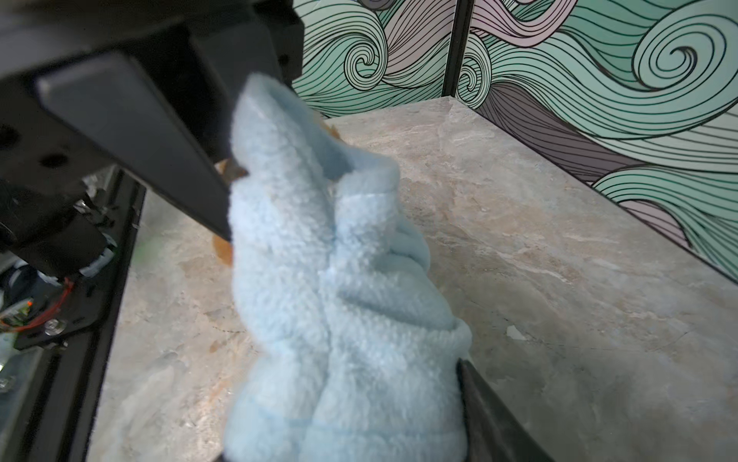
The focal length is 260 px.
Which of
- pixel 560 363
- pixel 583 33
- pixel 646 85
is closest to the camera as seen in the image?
pixel 560 363

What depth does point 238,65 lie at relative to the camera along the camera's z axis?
7.1 centimetres

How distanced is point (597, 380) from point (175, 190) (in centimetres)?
36.5

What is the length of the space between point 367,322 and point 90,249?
424mm

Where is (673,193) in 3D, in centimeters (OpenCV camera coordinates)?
(45.6, -4.9, 40.3)

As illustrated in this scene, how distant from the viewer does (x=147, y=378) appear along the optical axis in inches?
9.92

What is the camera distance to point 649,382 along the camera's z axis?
0.848ft

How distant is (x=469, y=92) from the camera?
0.72m

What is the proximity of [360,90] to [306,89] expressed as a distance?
0.451ft

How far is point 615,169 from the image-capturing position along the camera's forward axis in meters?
0.46

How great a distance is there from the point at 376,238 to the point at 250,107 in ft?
0.14

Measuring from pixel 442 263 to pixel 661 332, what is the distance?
0.25 m

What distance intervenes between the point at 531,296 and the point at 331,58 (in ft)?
1.96

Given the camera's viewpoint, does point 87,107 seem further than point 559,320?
No

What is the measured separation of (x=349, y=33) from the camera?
0.58m

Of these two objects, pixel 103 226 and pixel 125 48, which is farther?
pixel 103 226

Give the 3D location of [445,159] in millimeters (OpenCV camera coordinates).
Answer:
(132, -126, 519)

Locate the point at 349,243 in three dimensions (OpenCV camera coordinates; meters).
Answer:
(-0.007, 0.004, 0.061)

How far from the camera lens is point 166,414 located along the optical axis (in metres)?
0.23

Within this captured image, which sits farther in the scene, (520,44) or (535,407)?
(520,44)

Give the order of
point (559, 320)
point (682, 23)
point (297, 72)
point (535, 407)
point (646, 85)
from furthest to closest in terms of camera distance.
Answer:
point (646, 85)
point (682, 23)
point (559, 320)
point (535, 407)
point (297, 72)

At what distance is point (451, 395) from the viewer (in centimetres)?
6.9

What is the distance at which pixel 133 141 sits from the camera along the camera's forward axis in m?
0.06
